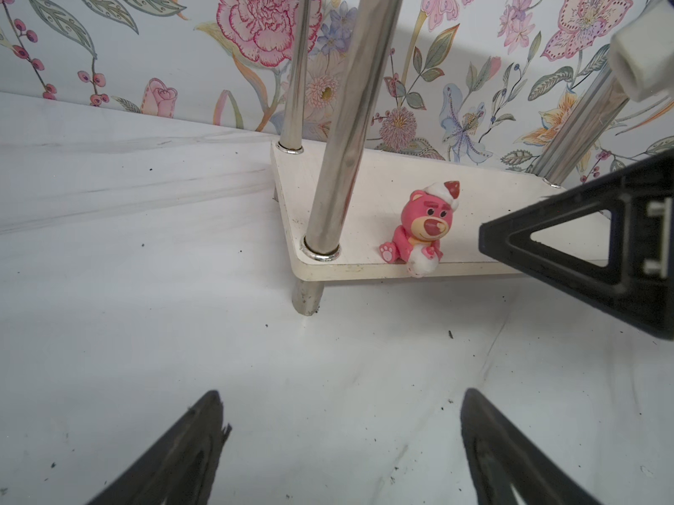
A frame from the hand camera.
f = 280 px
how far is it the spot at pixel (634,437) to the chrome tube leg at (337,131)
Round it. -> 34 centimeters
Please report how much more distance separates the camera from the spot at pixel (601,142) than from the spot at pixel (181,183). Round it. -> 33 centimeters
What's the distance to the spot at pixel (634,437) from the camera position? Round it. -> 24 centimeters
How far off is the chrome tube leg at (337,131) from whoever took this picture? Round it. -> 16 centimeters
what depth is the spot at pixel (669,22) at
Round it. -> 12 centimeters
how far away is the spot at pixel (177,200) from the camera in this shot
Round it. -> 31 centimeters
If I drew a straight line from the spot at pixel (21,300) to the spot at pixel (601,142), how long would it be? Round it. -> 102 centimeters
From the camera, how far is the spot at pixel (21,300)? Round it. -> 20 centimeters
